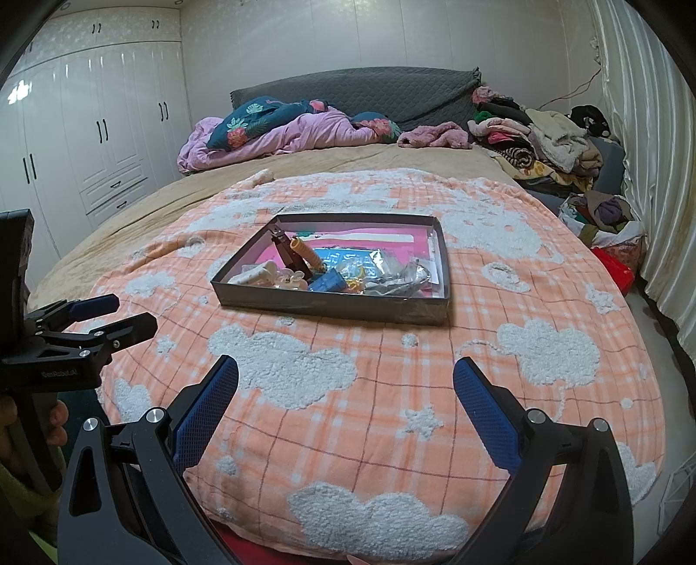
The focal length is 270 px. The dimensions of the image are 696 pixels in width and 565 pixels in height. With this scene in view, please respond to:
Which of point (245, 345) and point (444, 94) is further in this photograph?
point (444, 94)

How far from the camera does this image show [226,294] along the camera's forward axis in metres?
0.33

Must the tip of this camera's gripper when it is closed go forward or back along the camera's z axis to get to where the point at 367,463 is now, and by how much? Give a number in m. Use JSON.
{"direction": "forward", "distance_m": 0.053}

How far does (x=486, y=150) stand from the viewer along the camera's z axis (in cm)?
135.7

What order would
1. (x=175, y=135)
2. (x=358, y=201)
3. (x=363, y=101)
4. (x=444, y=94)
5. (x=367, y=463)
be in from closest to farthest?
1. (x=367, y=463)
2. (x=358, y=201)
3. (x=444, y=94)
4. (x=363, y=101)
5. (x=175, y=135)

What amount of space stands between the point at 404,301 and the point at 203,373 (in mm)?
238

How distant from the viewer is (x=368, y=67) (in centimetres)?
166.9

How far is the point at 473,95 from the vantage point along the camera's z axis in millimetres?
1471

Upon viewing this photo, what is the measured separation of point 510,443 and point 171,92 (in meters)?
3.33

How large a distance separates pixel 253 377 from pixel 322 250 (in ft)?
0.79

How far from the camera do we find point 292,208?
60.9cm

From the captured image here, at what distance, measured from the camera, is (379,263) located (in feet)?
1.11

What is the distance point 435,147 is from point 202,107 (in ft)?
8.20

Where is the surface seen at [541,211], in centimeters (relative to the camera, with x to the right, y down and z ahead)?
(49.9, -19.0, 52.5)

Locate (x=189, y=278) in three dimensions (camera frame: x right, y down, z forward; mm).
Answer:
(-276, -14, 414)

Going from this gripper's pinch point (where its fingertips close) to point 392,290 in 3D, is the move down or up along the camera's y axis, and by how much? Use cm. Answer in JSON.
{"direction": "up", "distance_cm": 3.1}

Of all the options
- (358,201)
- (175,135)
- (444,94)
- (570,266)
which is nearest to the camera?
(570,266)

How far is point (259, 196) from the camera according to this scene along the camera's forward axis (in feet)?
2.44

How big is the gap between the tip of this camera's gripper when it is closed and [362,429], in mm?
118

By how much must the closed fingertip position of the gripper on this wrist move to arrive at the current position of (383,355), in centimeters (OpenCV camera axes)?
(3.9, 3.6, 14.0)

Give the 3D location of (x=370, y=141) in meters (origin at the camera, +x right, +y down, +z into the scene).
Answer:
(0.152, -0.875, 1.440)

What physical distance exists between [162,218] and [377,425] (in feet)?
3.11

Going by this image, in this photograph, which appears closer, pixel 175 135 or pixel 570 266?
pixel 570 266

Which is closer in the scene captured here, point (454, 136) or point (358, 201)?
point (358, 201)

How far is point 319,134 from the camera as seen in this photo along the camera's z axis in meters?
1.41

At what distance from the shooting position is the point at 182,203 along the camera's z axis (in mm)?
879

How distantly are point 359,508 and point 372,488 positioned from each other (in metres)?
0.02
